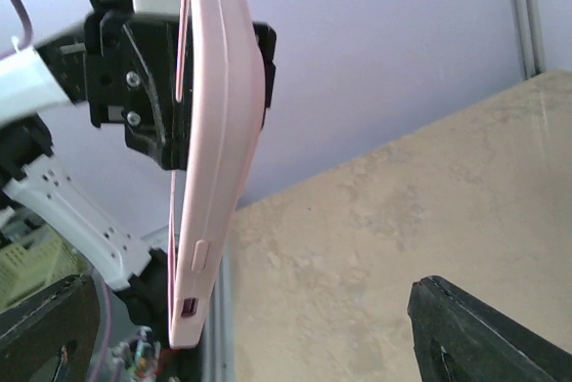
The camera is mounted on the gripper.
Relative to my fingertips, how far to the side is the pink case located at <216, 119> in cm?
left: 0.8 cm
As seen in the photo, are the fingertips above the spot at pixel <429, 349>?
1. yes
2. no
1
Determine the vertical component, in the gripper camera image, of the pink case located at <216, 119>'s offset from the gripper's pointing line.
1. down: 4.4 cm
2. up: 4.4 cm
2
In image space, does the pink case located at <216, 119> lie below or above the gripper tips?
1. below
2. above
2
